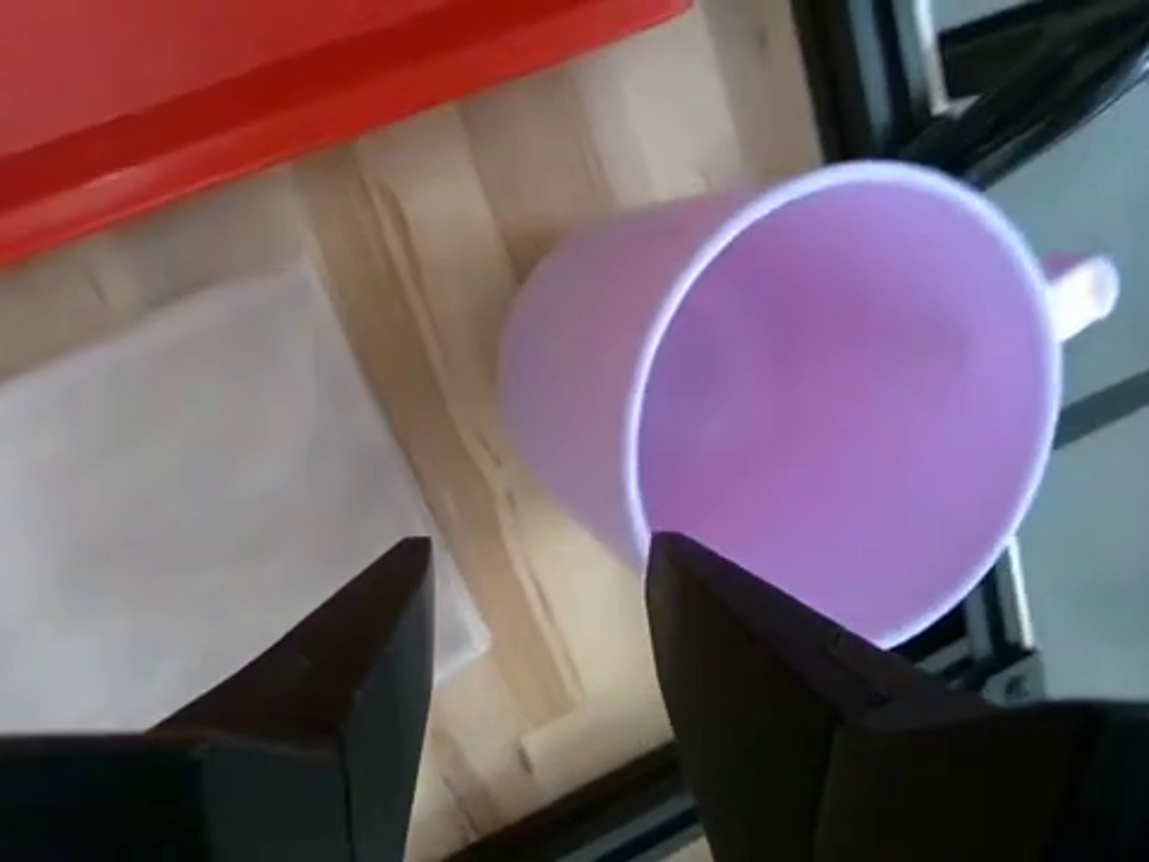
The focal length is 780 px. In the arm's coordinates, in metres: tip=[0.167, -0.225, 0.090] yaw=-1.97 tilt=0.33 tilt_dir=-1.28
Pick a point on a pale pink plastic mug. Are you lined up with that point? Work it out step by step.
Pale pink plastic mug: at (781, 362)
Where the gripper would land: (405, 446)
Error right in the picture ≈ 0.096 m
Error up in the picture ≈ 0.022 m
Picture right, in the arm's axes = (cos(yaw), sin(yaw)) = (cos(-1.97), sin(-1.97)) = (-0.389, -0.921)
Picture up, in the arm's axes = (-sin(yaw), cos(yaw)) = (0.921, -0.389)
Move = error right × picture right + error up × picture up = 0.096 × (-0.389, -0.921) + 0.022 × (0.921, -0.389) = (-0.017, -0.097) m
New position = tip + move = (0.167, -0.225) + (-0.017, -0.097) = (0.150, -0.322) m
Length of the move = √((-0.017)² + (-0.097)²) = 0.098 m
Lined up (within 0.02 m)? 0.098 ≥ 0.02, so no
